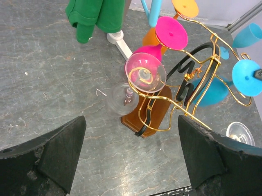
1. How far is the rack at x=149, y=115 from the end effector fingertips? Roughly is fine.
About 33cm straight-line.
